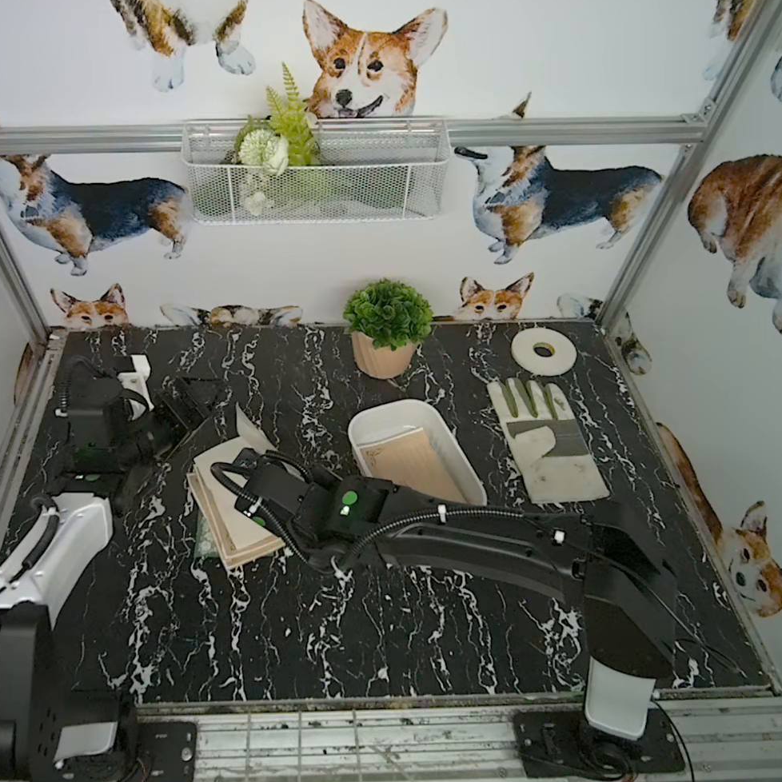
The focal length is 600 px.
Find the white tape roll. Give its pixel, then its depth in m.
(565, 356), 1.186 m
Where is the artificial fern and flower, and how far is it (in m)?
(286, 137), 0.829 m
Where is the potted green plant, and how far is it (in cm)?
(388, 320), 101.3 cm
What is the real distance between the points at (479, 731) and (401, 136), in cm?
85.1
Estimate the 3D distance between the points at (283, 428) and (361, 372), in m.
0.197
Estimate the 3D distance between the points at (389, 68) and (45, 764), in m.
0.931
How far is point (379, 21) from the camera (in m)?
0.842
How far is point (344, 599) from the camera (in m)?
0.882
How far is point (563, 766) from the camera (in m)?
0.738
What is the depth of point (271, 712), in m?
0.802
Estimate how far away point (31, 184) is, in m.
1.012
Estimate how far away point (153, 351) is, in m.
1.215
